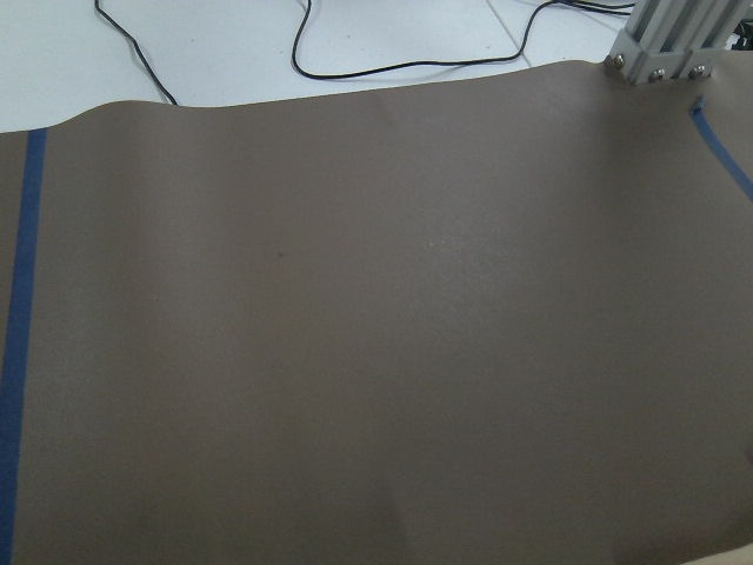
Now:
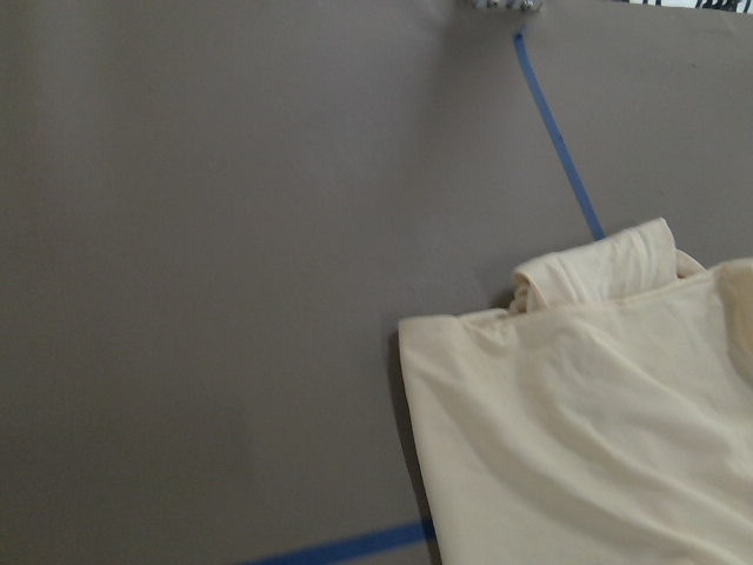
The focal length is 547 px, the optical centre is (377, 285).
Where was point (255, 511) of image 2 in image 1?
out of view
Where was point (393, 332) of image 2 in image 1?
out of view
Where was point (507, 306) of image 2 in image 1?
out of view
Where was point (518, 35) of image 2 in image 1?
[695, 109]
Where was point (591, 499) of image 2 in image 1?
out of view
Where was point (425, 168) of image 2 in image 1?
[630, 301]
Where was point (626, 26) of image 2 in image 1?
out of view
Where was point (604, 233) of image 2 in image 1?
out of view
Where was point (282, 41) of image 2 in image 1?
[420, 163]
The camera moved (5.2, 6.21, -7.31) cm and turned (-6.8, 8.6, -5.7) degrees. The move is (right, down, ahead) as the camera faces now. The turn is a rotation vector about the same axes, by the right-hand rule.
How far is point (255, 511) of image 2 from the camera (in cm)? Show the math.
Same point in image 1: out of view, so can't triangulate
Estimated depth ≈ 24.7 cm
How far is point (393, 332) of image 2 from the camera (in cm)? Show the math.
Same point in image 1: out of view, so can't triangulate
Estimated depth ≈ 30.3 cm
